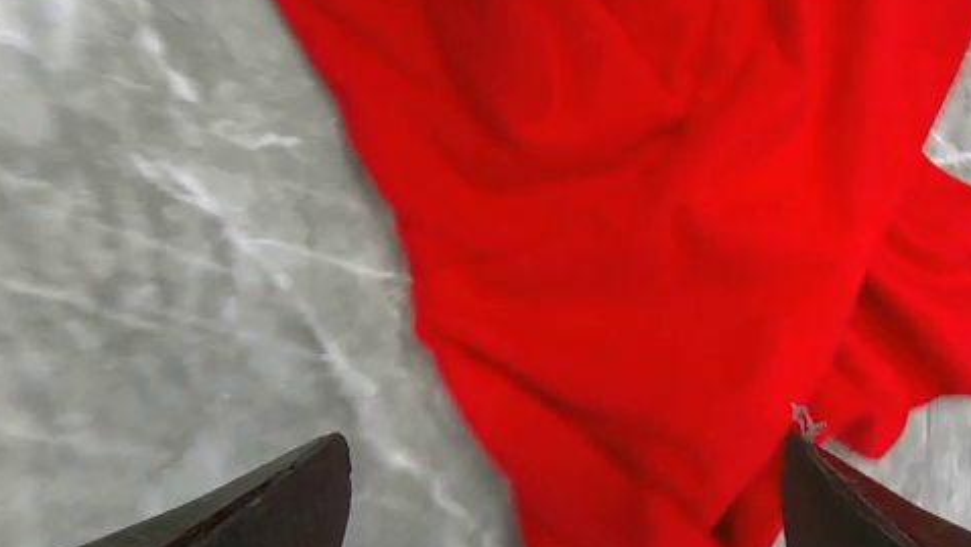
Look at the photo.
How far does the arm still need to advance before the fingertips are even with the red cloth @ x=638, y=98?
[A] 6 cm
[B] 8 cm
[C] 12 cm
[D] 4 cm
[B]
The red cloth @ x=638, y=98: left or right of the hand?
[A] right
[B] left
[A]
